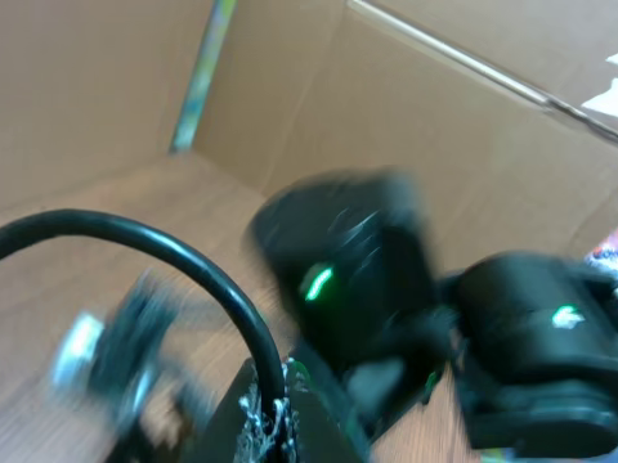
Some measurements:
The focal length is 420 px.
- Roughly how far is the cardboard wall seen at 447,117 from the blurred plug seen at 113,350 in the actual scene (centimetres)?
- 74.0 cm
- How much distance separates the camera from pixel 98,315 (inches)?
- 21.4 in
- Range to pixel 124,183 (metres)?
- 0.784 m
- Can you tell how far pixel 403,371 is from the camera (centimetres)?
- 19.0 cm
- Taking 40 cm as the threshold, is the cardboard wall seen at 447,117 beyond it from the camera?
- yes
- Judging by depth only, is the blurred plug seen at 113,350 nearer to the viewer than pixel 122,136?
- yes
